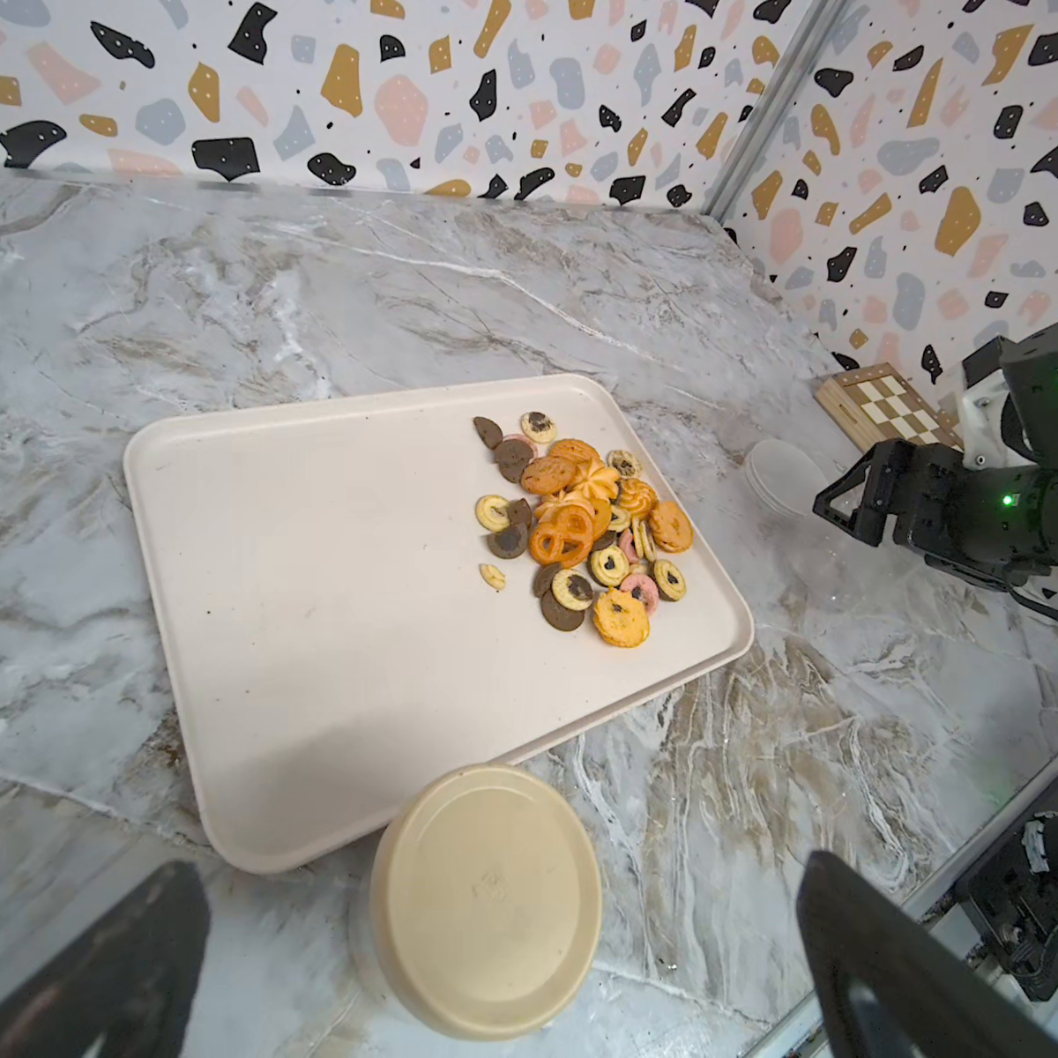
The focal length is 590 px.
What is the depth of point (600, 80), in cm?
65.6
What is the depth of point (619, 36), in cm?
62.8
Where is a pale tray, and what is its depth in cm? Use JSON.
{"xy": [358, 670], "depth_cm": 33.9}
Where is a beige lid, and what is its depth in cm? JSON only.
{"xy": [488, 883], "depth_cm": 20.5}
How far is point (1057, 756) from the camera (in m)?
0.49
